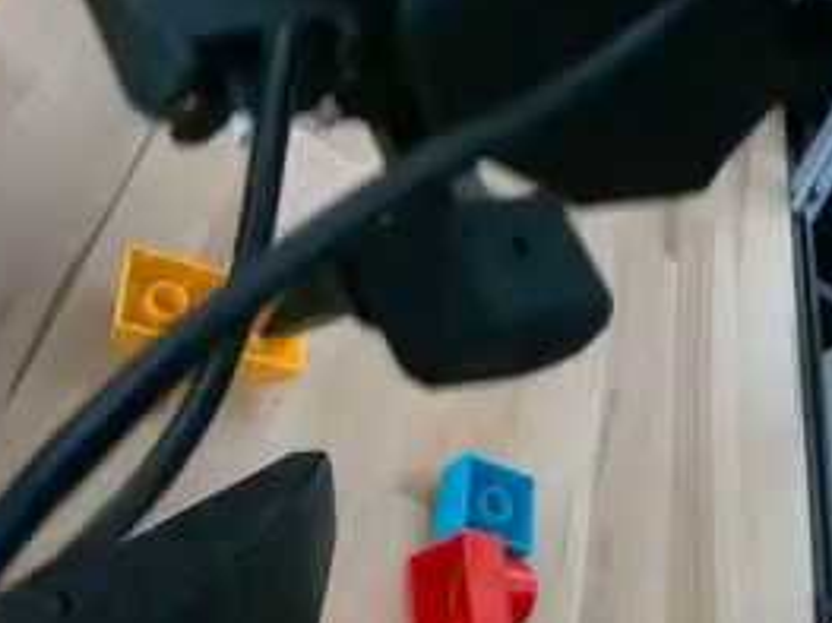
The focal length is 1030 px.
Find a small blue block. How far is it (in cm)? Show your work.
Location: (482, 491)
Edges: (437, 492), (533, 511)
Size in pixels = sqrt((533 - 437)^2 + (511 - 492)^2) = 98 px
Real size: about 3.7 cm
Depth = focal length * real size / size in pixels = 1030 * 3.7 / 98 = 38.9 cm
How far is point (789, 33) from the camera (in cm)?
16.5
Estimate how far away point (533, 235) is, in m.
0.254
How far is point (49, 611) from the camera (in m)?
0.071
